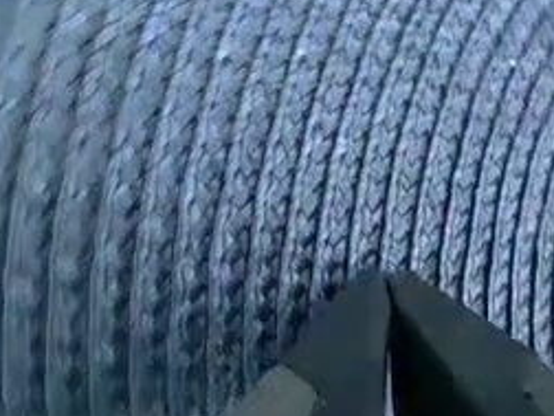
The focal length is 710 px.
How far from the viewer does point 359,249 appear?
0.329 feet

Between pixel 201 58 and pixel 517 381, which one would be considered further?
pixel 201 58

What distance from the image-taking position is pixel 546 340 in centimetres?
11.4

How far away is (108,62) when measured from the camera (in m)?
0.085

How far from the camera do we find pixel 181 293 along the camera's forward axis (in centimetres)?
9.1

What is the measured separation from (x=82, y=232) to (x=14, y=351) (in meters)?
0.015

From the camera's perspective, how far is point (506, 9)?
10.6 centimetres

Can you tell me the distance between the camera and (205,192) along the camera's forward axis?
9.1 cm

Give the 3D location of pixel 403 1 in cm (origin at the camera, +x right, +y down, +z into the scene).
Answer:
(1.8, -2.9, 9.9)

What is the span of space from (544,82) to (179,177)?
0.198ft

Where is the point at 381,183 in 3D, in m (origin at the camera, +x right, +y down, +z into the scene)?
(0.015, -0.003, 0.100)

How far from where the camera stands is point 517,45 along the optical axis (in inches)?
4.23

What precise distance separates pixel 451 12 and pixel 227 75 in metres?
0.036

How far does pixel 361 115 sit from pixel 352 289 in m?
0.024

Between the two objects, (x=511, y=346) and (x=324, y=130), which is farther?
(x=324, y=130)

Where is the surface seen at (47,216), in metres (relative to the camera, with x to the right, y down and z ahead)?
(-0.026, 0.001, 0.084)

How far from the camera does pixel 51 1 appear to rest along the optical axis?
0.082 metres

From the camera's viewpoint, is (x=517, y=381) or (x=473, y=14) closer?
(x=517, y=381)

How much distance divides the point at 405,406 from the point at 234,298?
0.026 meters

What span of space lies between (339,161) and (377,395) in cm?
3.9

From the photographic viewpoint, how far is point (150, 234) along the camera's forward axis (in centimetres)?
8.9
